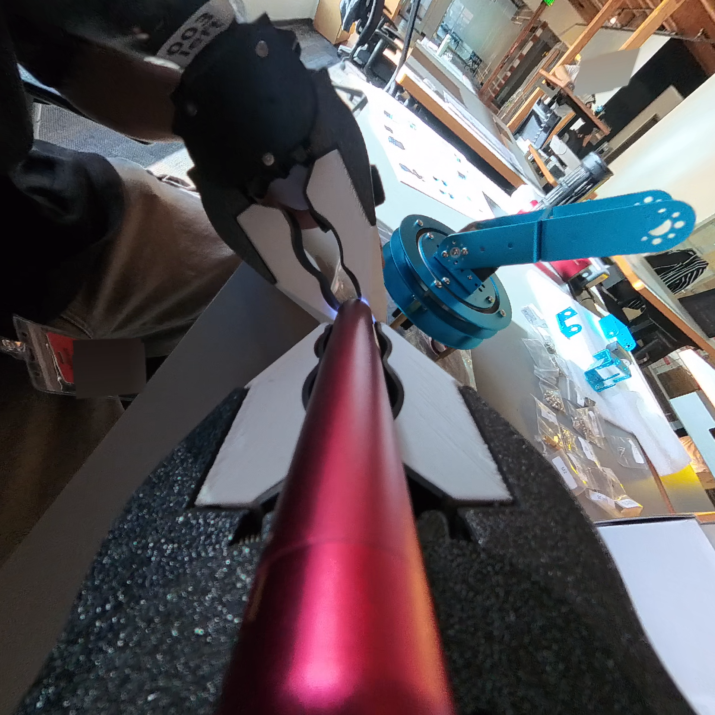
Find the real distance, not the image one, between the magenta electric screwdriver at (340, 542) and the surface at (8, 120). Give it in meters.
0.323 meters
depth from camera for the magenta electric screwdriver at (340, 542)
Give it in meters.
0.043 meters
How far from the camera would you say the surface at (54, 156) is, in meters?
0.310 meters
